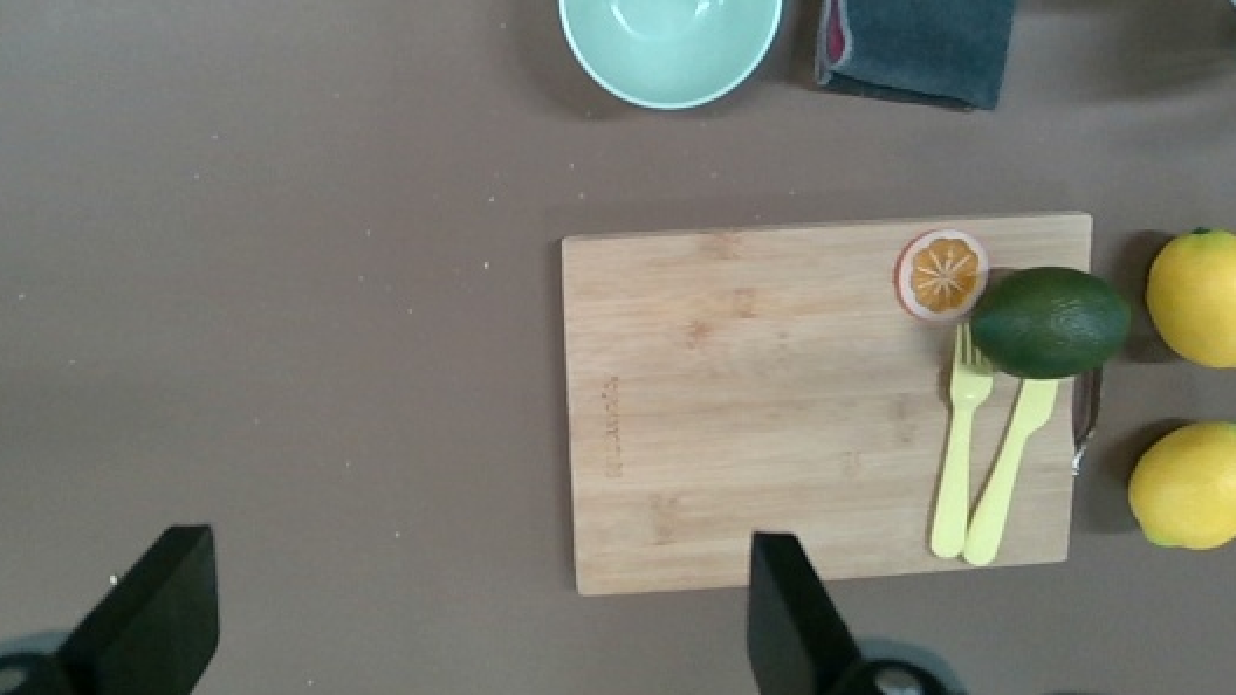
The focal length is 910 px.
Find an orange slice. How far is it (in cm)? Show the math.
Location: (944, 265)
Edges: (895, 274), (986, 274)
Apparent size = 986 − 895 = 91 px
Actual size ≈ 5.6 cm
Depth = focal length × actual size ÷ apparent size = 910 × 5.6 ÷ 91 = 56.0 cm
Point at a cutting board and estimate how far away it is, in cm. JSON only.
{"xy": [757, 384], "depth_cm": 56.4}
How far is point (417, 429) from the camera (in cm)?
57.7
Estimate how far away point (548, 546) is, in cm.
59.6
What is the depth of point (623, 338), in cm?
55.5
